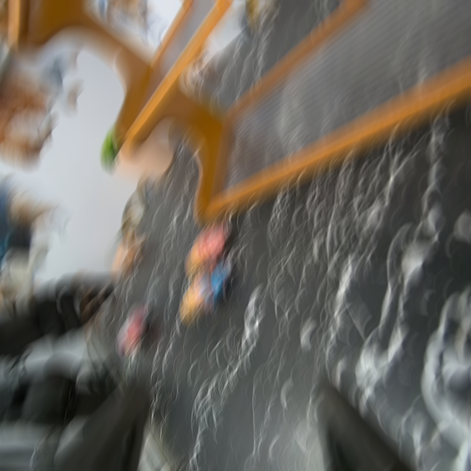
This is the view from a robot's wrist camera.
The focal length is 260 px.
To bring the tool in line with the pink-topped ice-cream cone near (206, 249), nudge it left.
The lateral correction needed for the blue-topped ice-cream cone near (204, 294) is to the left.
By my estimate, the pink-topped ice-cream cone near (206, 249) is 35.5cm from the camera.
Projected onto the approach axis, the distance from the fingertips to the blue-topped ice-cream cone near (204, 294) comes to 19.9cm.
